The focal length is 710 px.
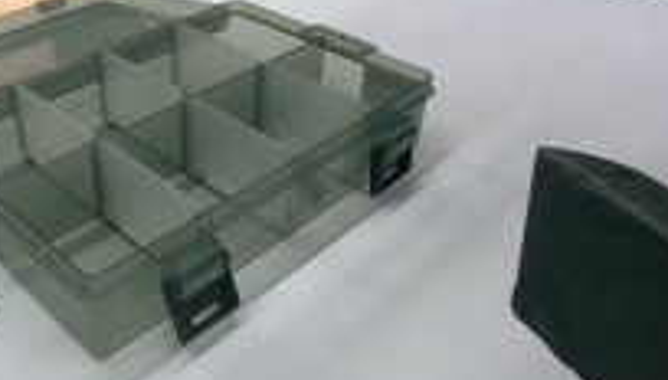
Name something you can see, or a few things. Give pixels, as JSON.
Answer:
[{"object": "box", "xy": [162, 139]}]

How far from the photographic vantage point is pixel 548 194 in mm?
96

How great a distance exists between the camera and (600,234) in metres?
0.088

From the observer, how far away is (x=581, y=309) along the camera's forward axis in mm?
92

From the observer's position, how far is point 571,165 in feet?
0.305
